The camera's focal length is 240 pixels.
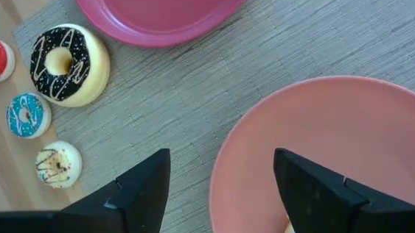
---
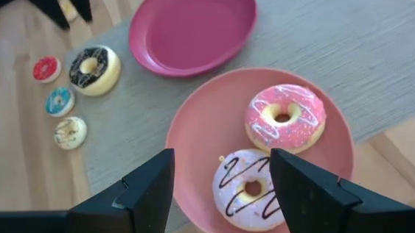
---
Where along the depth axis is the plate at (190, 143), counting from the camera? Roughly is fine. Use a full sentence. Measured from the camera, the plate at (190, 143) is 29 centimeters away.
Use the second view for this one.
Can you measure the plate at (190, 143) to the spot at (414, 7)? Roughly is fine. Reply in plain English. Straight-line distance, the plate at (190, 143) to the spot at (414, 7): 33 centimeters.
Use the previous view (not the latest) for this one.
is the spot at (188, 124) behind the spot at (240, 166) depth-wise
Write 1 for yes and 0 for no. 1
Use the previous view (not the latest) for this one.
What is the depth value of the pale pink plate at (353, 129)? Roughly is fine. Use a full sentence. The pale pink plate at (353, 129) is at a depth of 19 centimeters.
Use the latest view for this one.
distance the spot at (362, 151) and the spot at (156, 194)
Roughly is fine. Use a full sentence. The distance separating the spot at (362, 151) and the spot at (156, 194) is roughly 26 centimeters.
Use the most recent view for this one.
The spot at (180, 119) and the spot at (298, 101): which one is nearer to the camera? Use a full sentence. The nearer to the camera, of the spot at (180, 119) and the spot at (298, 101), is the spot at (298, 101).
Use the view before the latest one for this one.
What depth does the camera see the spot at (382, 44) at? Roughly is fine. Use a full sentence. The distance between the lens and the spot at (382, 44) is 21 centimeters.
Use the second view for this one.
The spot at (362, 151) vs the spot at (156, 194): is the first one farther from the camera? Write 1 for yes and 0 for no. 1
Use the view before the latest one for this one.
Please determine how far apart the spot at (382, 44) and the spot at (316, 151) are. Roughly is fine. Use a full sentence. The distance of the spot at (382, 44) from the spot at (316, 151) is about 11 centimeters.
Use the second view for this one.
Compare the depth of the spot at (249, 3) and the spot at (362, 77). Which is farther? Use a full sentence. When the spot at (249, 3) and the spot at (362, 77) are compared by camera distance, the farther is the spot at (249, 3).
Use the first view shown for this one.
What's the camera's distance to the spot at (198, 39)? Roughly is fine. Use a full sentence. The range from the camera to the spot at (198, 39) is 24 centimeters.
